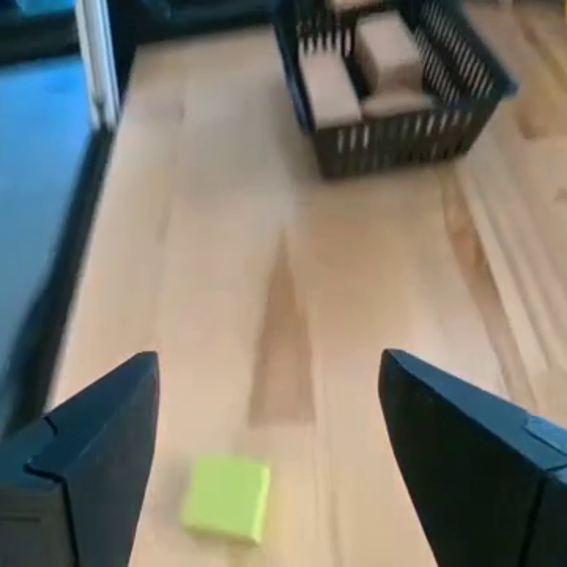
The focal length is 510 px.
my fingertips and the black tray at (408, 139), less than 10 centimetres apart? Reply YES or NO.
NO
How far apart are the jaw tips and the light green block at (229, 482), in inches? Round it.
5 inches
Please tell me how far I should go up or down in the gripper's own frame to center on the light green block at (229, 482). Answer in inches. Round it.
4 inches down
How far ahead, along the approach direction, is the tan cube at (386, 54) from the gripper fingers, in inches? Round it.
11 inches
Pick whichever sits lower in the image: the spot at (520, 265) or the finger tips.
the finger tips
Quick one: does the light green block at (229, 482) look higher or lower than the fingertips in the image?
lower
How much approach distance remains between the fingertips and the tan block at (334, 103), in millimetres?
261 millimetres
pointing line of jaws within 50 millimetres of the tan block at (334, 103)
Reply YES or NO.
NO
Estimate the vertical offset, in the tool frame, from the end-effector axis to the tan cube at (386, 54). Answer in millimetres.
79 millimetres up
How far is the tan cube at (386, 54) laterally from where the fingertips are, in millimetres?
92 millimetres right
